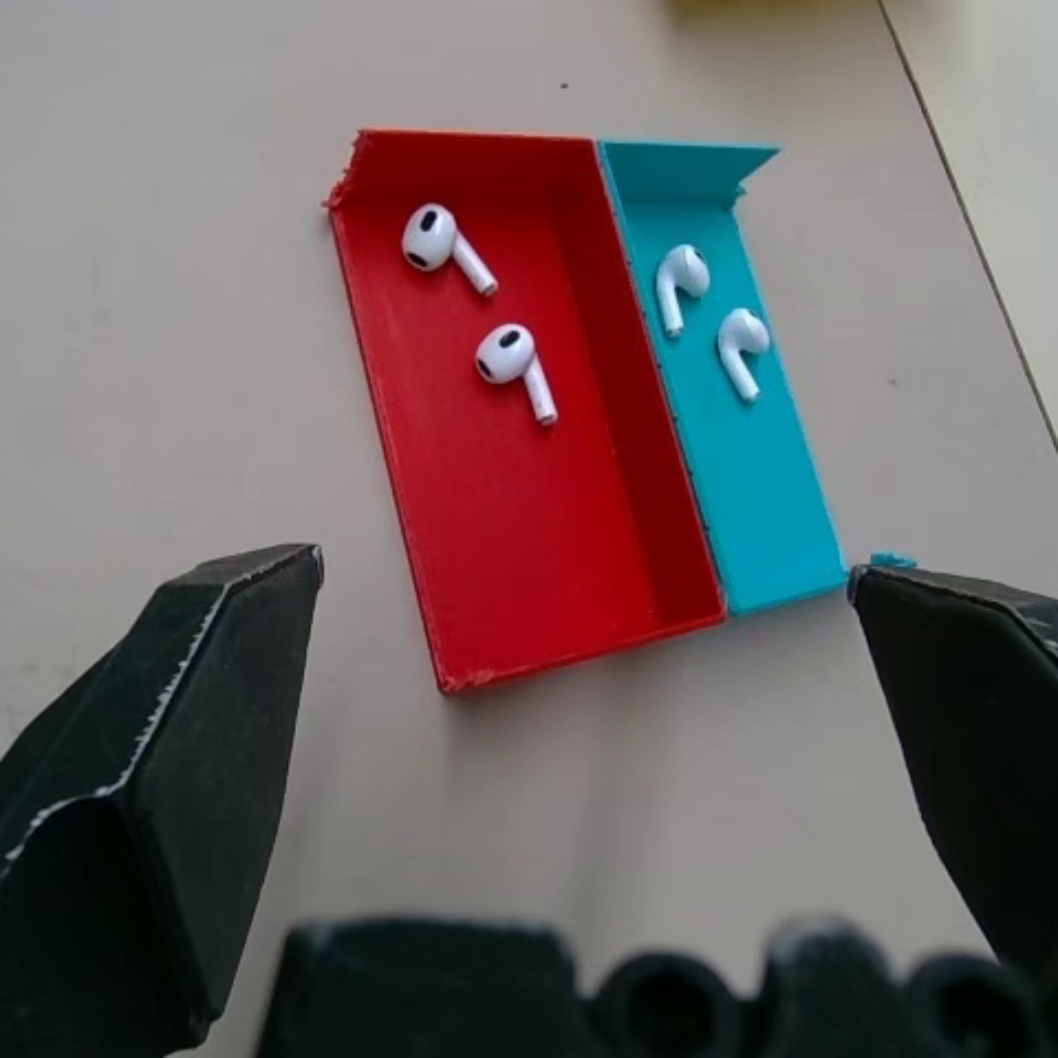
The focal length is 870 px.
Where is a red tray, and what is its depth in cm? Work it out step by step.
Location: (554, 538)
Edges: (453, 132), (584, 658)
Apparent size = sqrt((584 - 453)^2 + (658 - 132)^2) = 542 px
Physical size: about 14.8 cm
Depth = focal length * physical size / apparent size = 870 * 14.8 / 542 = 23.8 cm
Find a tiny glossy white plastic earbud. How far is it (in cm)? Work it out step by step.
Location: (505, 358)
Edges: (487, 335), (552, 400)
Apparent size = sqrt((552 - 487)^2 + (400 - 335)^2) = 92 px
Physical size: about 2.6 cm
Depth = focal length * physical size / apparent size = 870 * 2.6 / 92 = 24.6 cm
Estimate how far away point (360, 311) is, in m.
0.242
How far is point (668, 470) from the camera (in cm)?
24.3
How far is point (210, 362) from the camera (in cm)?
22.5
